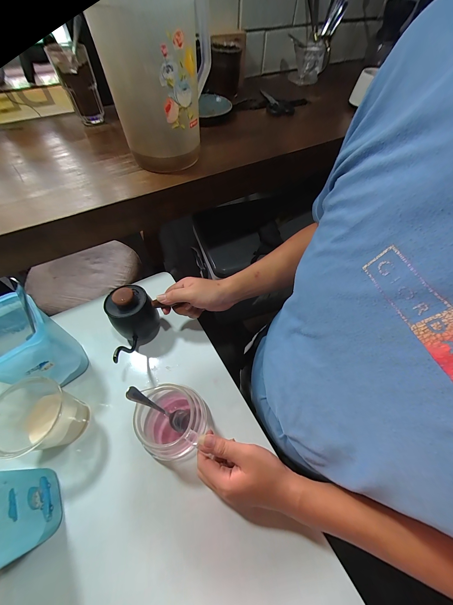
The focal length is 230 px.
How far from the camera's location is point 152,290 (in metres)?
0.525

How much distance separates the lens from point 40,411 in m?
0.327

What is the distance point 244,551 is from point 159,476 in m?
0.147

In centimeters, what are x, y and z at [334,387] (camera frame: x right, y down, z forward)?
(10.8, 8.5, 22.7)

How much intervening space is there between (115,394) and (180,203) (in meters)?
0.391

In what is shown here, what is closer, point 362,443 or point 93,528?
point 362,443

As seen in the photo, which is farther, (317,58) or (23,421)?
(317,58)

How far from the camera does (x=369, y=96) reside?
0.196 metres

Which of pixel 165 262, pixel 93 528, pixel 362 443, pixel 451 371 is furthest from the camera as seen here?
pixel 165 262

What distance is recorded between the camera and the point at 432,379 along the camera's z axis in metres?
0.140

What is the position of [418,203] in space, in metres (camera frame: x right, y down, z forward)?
(0.119, -0.061, 0.141)

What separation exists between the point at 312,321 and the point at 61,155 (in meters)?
0.618

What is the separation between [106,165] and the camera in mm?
460

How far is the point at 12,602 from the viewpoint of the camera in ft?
0.846

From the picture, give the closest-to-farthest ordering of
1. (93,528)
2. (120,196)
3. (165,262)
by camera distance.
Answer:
1. (93,528)
2. (120,196)
3. (165,262)

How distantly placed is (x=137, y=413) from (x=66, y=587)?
0.215m

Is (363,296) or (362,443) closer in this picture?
(363,296)

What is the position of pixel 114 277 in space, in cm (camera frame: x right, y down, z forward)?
(-37.0, -8.2, 75.0)

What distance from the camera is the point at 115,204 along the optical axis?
0.405 m

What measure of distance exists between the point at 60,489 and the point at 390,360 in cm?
44.9

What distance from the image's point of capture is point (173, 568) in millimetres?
291

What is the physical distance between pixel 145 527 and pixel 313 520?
0.224m

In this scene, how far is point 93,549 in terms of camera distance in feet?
0.967
